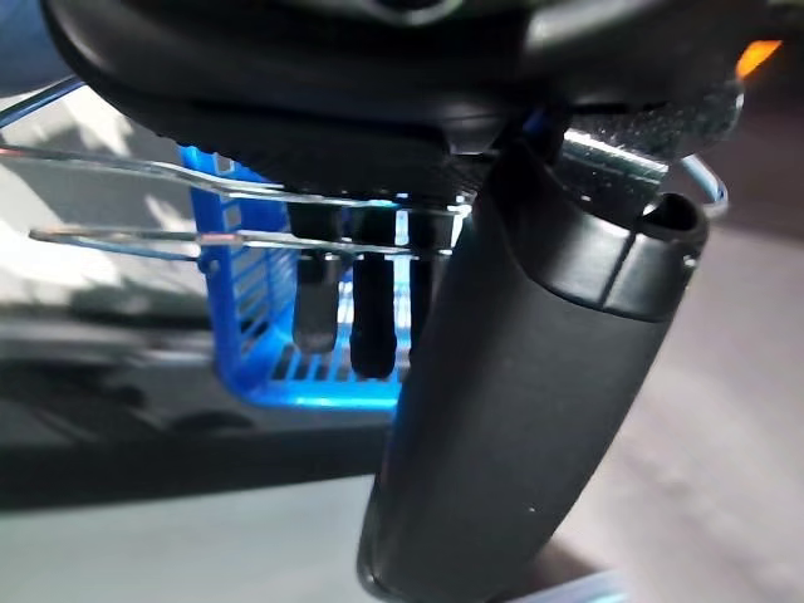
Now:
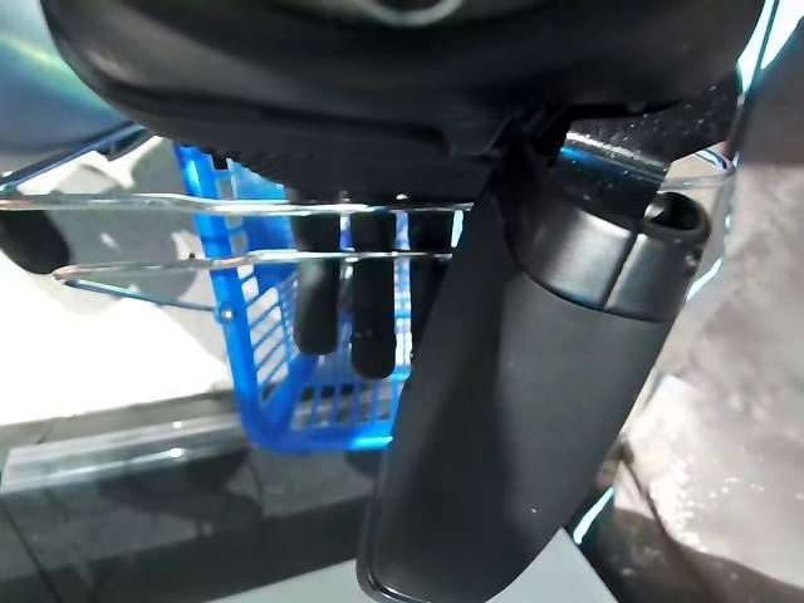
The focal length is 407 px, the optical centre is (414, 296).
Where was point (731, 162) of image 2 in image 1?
hidden
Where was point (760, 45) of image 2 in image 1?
hidden
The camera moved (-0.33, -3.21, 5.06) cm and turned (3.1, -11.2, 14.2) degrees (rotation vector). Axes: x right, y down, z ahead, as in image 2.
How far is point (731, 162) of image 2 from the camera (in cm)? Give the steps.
In image 1: hidden, so can't triangulate
Depth ≈ 59.6 cm
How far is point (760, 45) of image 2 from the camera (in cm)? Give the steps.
In image 1: hidden, so can't triangulate
Depth ≈ 53.8 cm
